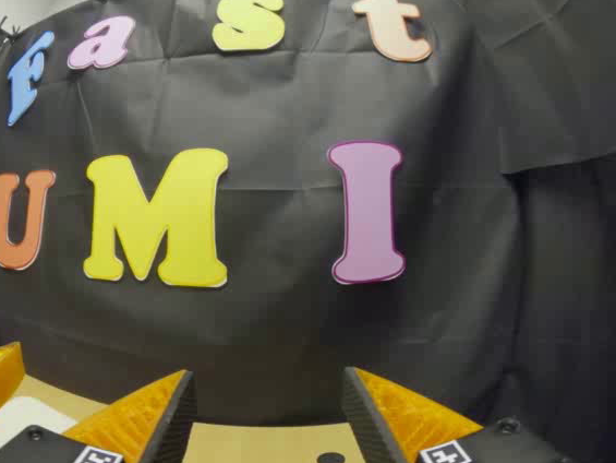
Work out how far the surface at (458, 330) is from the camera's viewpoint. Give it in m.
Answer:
Looking through the camera, the surface at (458, 330) is about 0.73 m away.
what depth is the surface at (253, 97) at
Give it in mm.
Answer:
In camera coordinates, the surface at (253, 97) has a depth of 737 mm.
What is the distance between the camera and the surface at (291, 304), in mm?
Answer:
The surface at (291, 304) appears at a camera distance of 714 mm.
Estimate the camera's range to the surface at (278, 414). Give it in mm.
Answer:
The camera sees the surface at (278, 414) at a depth of 718 mm.
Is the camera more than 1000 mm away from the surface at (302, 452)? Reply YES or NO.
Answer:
NO
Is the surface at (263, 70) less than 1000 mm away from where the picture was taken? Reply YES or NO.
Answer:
YES
